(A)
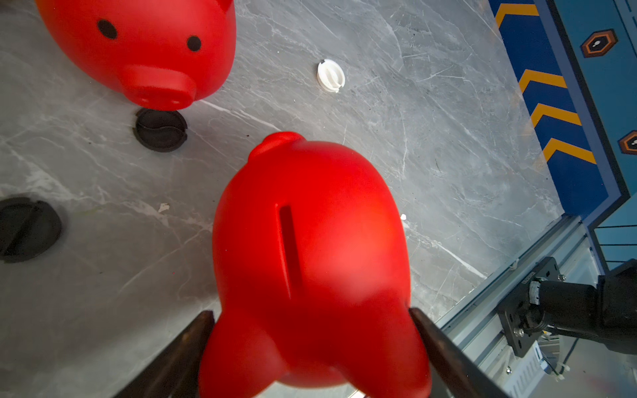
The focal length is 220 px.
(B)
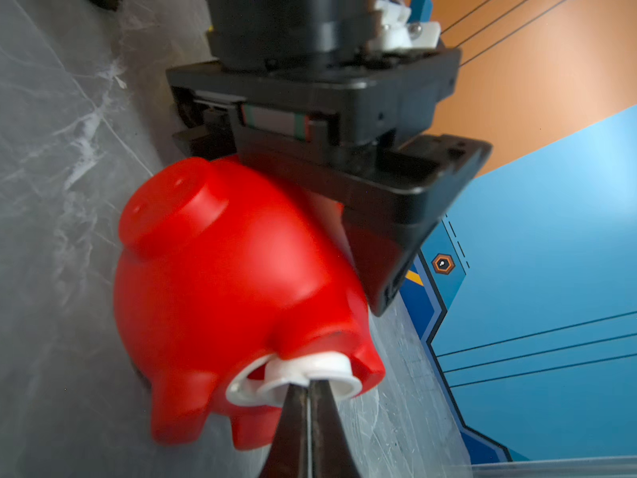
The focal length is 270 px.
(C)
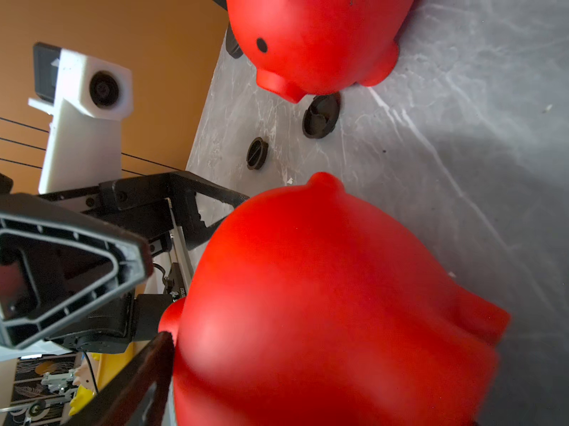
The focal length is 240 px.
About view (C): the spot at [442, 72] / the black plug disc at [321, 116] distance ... 8.3 centimeters
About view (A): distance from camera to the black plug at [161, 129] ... 17.4 centimeters
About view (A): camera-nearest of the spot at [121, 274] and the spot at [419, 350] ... the spot at [419, 350]
